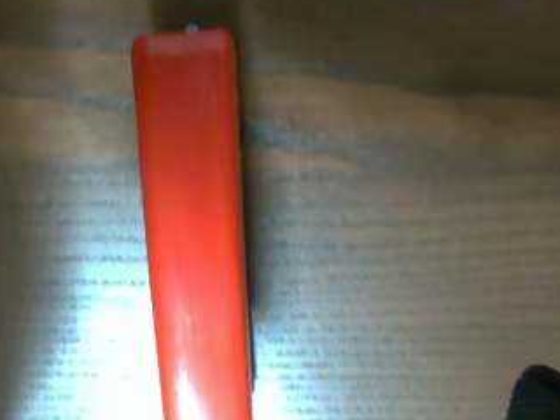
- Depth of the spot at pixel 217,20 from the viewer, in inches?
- approx. 5.7 inches
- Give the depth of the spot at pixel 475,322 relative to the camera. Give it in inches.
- approx. 6.6 inches
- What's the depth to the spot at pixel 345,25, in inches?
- approx. 5.8 inches
